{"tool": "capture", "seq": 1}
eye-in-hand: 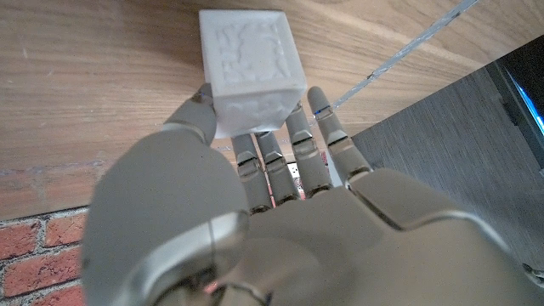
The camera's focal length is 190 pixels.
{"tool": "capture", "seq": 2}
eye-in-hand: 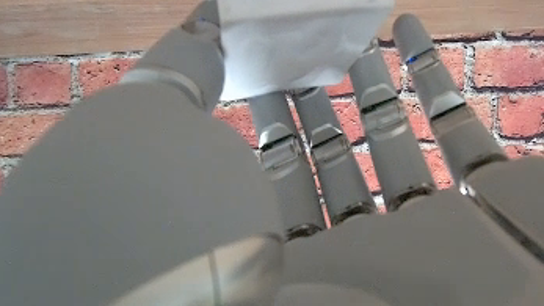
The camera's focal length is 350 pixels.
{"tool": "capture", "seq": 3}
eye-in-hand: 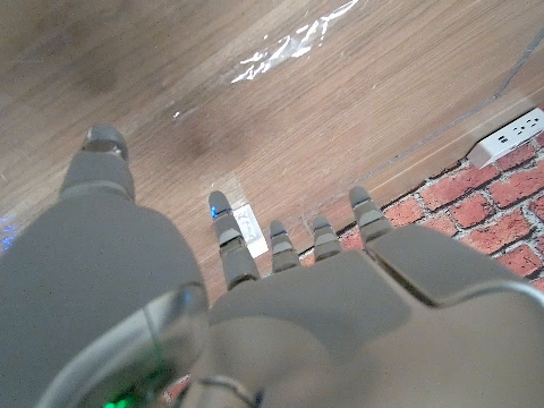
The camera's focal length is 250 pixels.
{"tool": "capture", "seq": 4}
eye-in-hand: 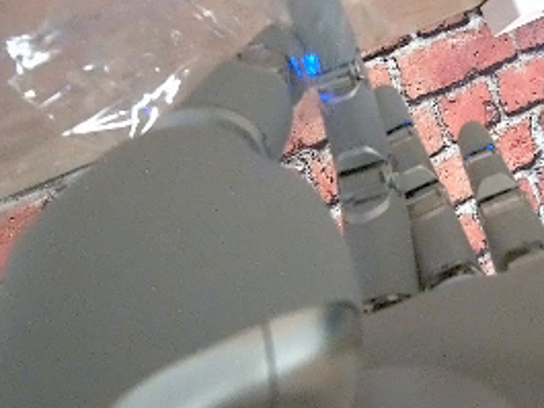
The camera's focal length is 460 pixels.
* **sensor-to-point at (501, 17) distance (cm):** 51.5
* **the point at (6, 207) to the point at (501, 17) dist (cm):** 56.9
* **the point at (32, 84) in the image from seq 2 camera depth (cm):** 55.3
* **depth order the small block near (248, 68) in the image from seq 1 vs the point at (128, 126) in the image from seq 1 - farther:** point at (128, 126) in the image from seq 1
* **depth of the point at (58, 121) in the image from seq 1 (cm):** 15.8
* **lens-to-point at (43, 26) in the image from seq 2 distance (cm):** 41.7
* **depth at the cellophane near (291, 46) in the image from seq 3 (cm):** 18.7
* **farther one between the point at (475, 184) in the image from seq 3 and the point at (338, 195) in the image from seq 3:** point at (475, 184) in the image from seq 3
